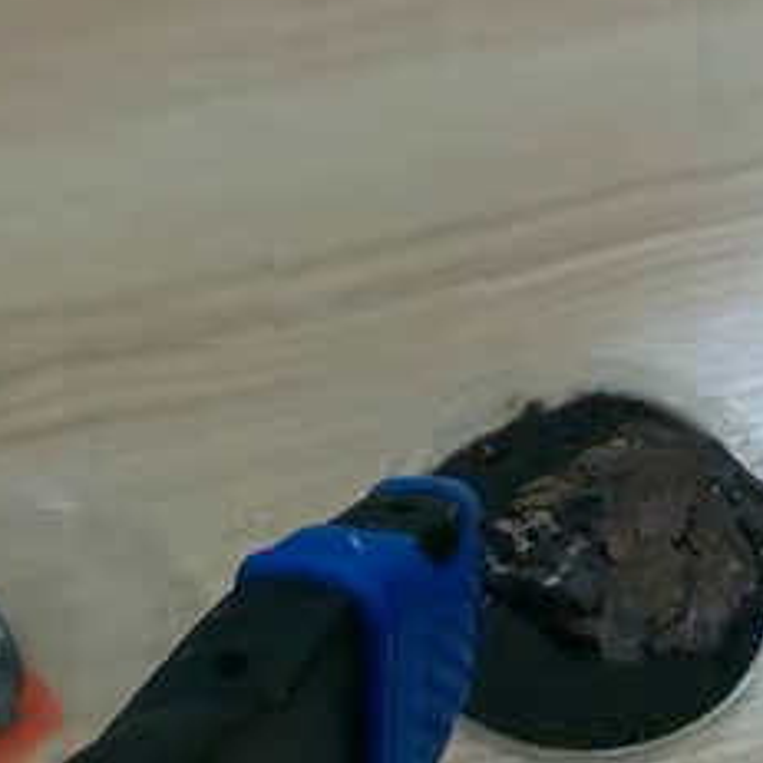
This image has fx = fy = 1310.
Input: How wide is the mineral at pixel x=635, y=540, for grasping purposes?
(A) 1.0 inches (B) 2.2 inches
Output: A
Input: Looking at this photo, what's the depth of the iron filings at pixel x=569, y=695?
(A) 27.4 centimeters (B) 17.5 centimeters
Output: A
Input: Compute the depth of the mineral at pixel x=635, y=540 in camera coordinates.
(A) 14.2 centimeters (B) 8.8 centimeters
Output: A
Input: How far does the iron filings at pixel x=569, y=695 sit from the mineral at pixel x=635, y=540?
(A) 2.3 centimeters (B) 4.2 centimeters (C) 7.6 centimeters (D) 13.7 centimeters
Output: D
